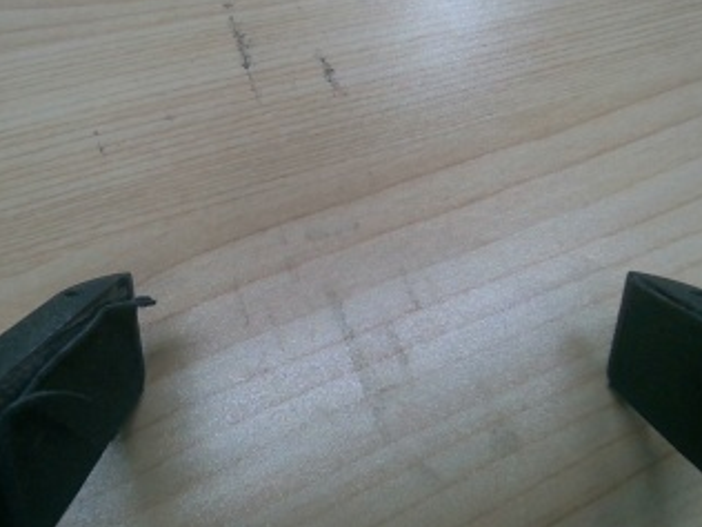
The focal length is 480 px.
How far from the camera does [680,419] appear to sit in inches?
2.95

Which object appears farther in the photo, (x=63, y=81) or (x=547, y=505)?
(x=63, y=81)

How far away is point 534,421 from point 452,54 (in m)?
0.100

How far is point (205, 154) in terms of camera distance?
12.0 cm

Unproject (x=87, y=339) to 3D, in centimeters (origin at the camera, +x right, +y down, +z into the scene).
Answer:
(-3.8, 1.1, 6.8)

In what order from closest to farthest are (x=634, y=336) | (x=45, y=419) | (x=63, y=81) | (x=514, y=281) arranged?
(x=45, y=419) < (x=634, y=336) < (x=514, y=281) < (x=63, y=81)

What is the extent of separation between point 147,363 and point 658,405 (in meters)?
0.092

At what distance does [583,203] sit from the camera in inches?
4.66

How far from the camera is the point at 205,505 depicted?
0.086 meters

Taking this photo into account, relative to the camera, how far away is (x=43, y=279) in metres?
0.104

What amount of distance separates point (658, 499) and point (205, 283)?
3.82 inches

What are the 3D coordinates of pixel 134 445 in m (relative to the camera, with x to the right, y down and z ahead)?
(-0.041, 0.035, 0.090)

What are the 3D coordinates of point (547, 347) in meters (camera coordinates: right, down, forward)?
(0.041, 0.017, 0.102)

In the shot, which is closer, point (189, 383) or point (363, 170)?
point (189, 383)

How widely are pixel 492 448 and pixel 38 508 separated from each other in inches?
2.93

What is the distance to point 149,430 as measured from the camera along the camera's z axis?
0.091 m

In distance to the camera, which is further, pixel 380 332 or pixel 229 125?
pixel 229 125

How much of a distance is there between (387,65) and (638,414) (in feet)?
0.342

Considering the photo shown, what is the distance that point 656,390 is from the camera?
0.259 ft

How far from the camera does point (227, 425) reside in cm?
9.2

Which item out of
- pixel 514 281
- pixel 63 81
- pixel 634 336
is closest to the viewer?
pixel 634 336

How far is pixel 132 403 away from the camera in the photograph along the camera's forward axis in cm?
8.9

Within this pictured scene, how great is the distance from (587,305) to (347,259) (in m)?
0.053
